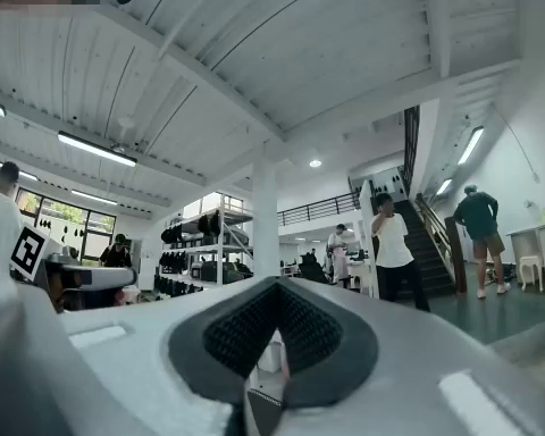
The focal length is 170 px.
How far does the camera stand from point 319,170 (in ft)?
23.65

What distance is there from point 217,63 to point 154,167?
2.06 meters

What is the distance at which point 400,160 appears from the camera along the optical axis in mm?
5544

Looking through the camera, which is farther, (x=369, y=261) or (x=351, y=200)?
(x=351, y=200)

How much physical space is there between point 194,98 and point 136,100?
0.71 m

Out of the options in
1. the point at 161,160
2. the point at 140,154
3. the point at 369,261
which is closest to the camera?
the point at 140,154

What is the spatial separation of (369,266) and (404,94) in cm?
297.2

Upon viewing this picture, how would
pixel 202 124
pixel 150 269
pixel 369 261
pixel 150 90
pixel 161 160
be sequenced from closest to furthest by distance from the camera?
pixel 150 90
pixel 202 124
pixel 161 160
pixel 369 261
pixel 150 269

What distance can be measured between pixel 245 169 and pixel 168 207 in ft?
9.93

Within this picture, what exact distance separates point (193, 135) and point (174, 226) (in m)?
1.45

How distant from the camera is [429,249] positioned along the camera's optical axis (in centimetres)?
313.6

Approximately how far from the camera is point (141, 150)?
224.0 centimetres

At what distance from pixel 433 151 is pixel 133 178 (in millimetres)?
5964

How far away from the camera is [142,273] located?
454.1 cm

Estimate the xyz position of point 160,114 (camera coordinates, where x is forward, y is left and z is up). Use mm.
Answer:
(1642, 1383, 1218)

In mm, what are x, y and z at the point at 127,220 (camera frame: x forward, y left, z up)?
(4571, 4578, -225)

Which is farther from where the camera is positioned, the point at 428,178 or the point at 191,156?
the point at 428,178

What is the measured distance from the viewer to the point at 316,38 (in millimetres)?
950

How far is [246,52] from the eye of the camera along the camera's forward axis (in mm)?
1080

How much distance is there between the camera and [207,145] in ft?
7.69

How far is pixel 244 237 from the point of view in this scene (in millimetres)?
2172

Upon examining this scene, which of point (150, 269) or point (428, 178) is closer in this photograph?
point (428, 178)

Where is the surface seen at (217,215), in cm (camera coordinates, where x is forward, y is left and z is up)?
(185.4, 60.6, 2.4)
